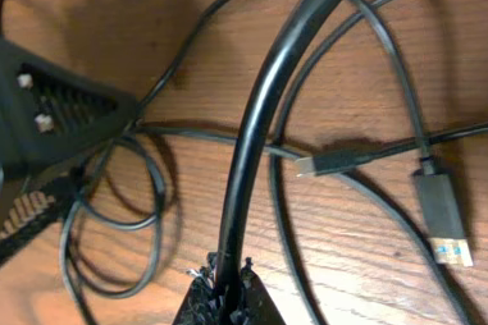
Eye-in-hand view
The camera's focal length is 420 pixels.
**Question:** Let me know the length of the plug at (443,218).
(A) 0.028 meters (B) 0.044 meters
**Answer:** (B)

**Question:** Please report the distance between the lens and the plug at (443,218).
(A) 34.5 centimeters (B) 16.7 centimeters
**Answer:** (B)

